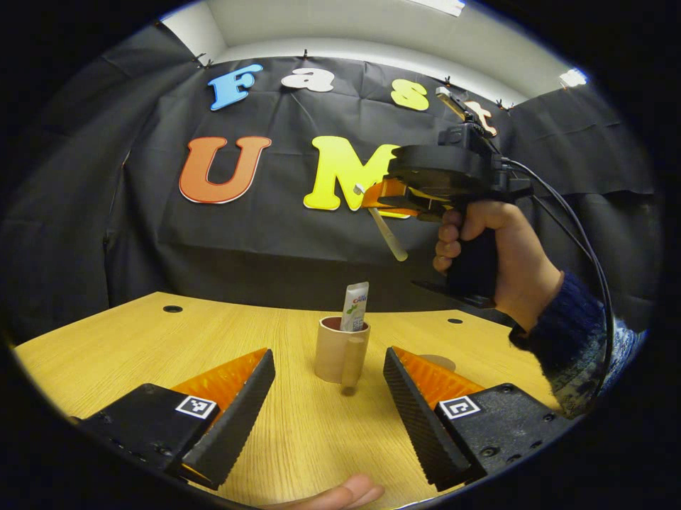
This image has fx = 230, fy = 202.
Query: Depth reading at point (201, 125)? Roughly is fine.
Result: Approximately 57 cm.
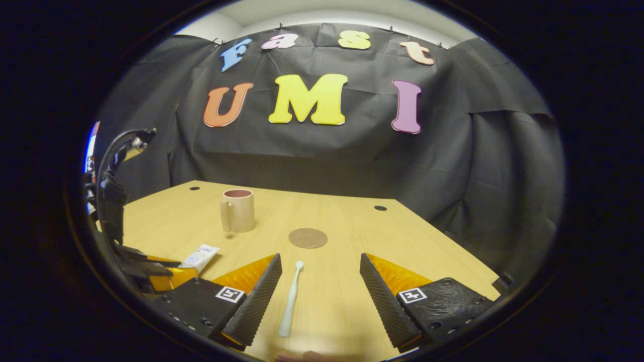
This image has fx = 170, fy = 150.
Query: Depth reading at point (305, 301)? Roughly is fine.
Result: Approximately 17 cm.
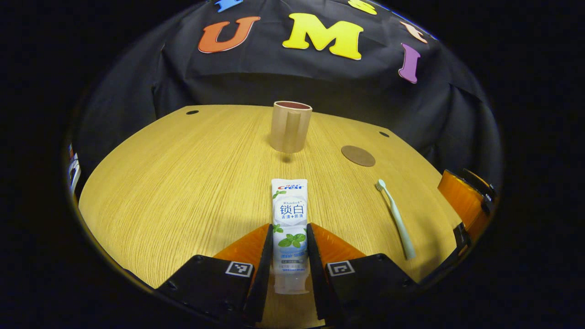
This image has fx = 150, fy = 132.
Query: Depth reading at the white toothpaste tube near (289, 200)? Roughly is fine.
Result: Approximately 15 cm.
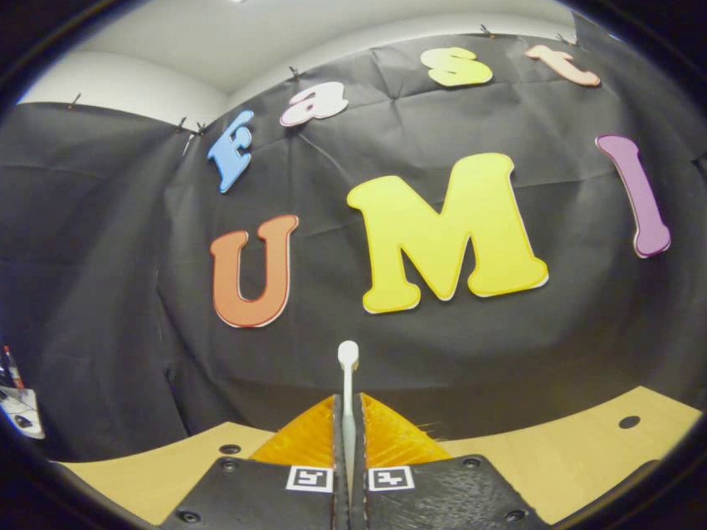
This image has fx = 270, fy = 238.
Query: Depth reading at point (387, 418)? Roughly is fine.
Result: Approximately 11 cm.
